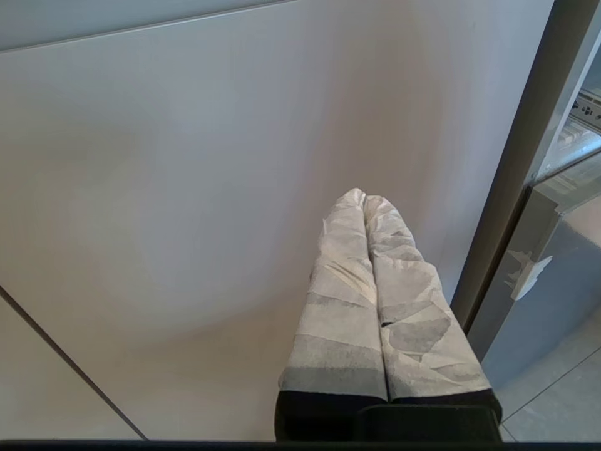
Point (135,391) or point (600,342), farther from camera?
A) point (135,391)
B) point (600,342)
B) point (600,342)

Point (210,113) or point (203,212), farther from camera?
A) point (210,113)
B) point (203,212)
B) point (203,212)

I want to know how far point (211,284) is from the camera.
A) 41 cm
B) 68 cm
A) 41 cm

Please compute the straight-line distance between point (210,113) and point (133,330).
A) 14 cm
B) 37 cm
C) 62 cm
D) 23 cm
D) 23 cm

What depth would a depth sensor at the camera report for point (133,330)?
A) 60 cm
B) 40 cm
B) 40 cm

